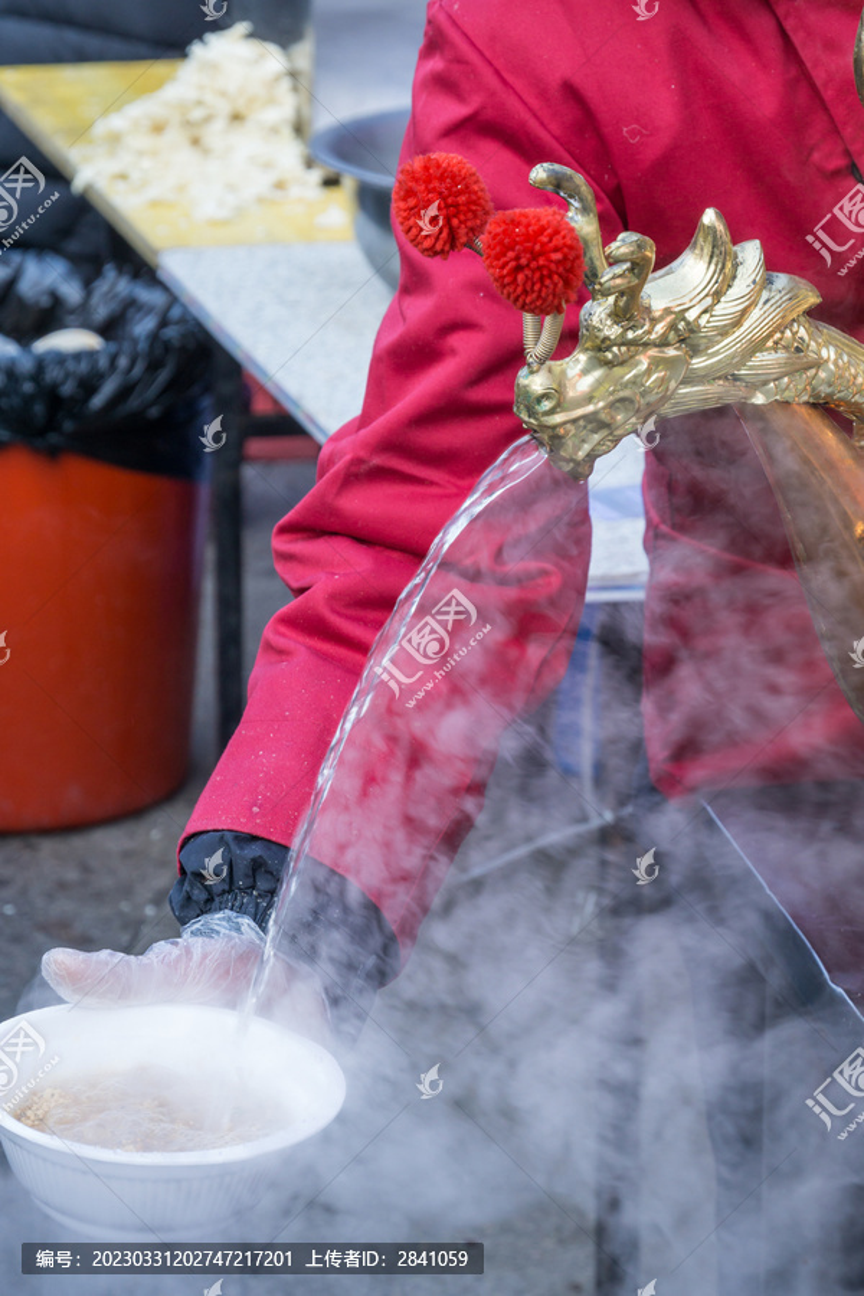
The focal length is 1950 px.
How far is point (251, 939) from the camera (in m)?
0.949
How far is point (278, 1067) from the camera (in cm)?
93.0
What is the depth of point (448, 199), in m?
0.756
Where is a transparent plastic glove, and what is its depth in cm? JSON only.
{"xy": [195, 974], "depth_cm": 94.0}
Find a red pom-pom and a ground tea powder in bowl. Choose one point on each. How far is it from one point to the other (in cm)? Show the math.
Red pom-pom: pixel (534, 258), depth: about 73.8 cm
Ground tea powder in bowl: pixel (150, 1112), depth: about 94.4 cm
Gap in the image plane: about 41.2 cm
Depth gap = 94.4 - 73.8 = 20.6 cm
Straight-line distance = sqrt(gap in the image plane^2 + depth gap^2) = sqrt(41.2^2 + 20.6^2) = 46.1 cm
